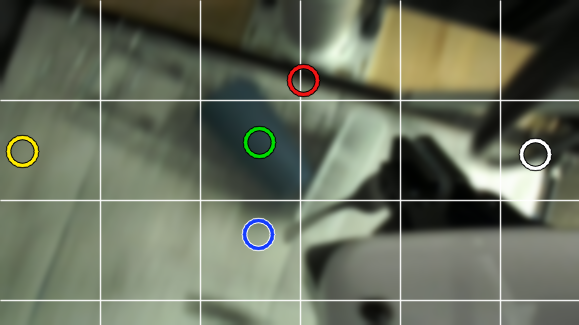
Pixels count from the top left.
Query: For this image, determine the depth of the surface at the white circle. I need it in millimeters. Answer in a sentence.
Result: The depth is 450 mm.
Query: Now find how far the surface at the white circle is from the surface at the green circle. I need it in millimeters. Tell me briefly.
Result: Roughly 386 mm in a straight line.
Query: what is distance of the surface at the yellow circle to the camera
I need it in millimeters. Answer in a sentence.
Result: Its depth is about 451 mm.
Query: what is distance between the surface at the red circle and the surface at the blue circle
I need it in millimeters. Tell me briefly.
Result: About 228 mm apart.
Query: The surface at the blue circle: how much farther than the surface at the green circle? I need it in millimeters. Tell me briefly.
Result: Around 93 mm, I think.
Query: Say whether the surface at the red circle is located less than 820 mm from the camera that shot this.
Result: yes
